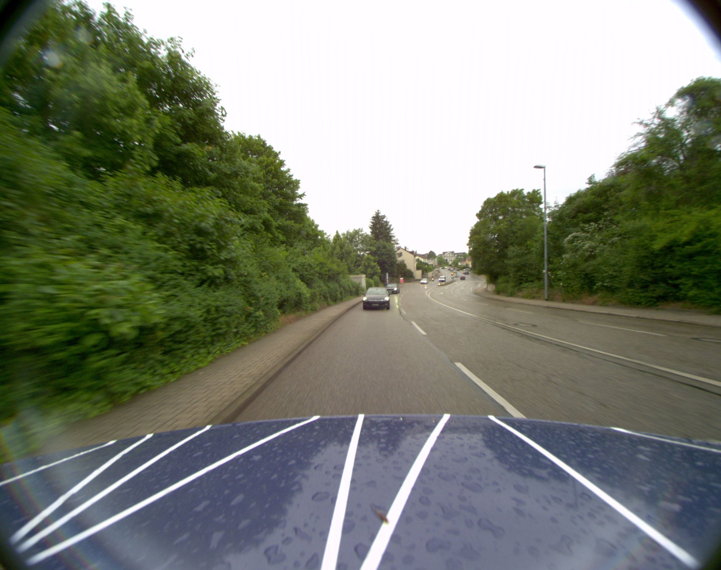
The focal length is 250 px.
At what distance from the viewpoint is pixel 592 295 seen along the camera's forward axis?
16205 millimetres

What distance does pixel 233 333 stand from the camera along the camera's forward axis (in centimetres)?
649

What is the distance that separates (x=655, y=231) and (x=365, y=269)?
41447mm

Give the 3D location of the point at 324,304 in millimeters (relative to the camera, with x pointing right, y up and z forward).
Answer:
(-2570, -1121, 17374)

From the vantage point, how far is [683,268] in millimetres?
10431

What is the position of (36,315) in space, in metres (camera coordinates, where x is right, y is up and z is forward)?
(-3.53, -0.30, 2.75)

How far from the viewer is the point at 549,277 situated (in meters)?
20.0

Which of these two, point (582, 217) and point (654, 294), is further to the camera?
point (582, 217)

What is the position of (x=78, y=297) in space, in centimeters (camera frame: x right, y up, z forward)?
(-365, -13, 326)

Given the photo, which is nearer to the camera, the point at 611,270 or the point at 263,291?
the point at 263,291

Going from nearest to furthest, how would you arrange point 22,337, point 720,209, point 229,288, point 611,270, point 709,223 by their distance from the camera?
1. point 22,337
2. point 229,288
3. point 709,223
4. point 720,209
5. point 611,270

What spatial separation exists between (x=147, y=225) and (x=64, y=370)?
379 cm

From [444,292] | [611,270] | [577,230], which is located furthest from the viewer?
[444,292]

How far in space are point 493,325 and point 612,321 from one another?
201 inches

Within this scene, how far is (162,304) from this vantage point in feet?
12.4

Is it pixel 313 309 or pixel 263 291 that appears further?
pixel 313 309

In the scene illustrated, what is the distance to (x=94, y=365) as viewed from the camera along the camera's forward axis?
3235 mm

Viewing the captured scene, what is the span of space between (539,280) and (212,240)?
81.0 feet

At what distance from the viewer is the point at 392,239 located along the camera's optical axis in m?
77.7

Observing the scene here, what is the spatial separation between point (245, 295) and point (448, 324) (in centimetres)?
753

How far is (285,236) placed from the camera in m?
22.6

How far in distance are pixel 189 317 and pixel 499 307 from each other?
17.1 m

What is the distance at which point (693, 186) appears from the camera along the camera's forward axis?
38.8ft
